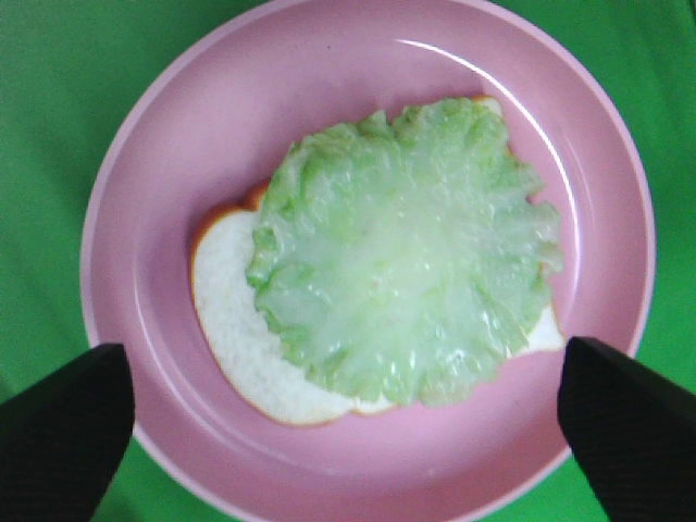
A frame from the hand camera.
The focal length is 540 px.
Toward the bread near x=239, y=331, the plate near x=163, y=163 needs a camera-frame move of 1.0 inches to the right, 2.4 inches down and 0.2 inches forward.
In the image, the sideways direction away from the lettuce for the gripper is left.
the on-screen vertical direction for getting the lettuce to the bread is down
